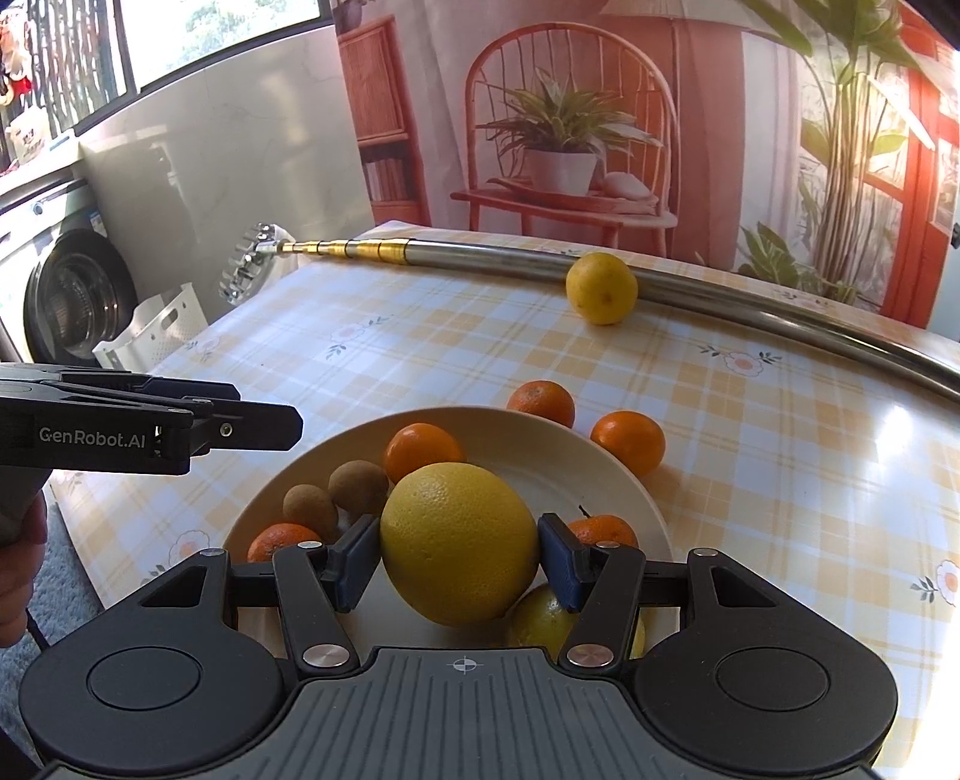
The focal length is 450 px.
1. the large yellow fruit at (459, 543) how wide
roughly 4.4 cm
2. closer to camera: the pole at (750, 303) or the large yellow fruit at (459, 543)?
the large yellow fruit
3. Who is nearer to the camera, the bowl at (624, 480) or the lemon at (602, 288)?
the bowl
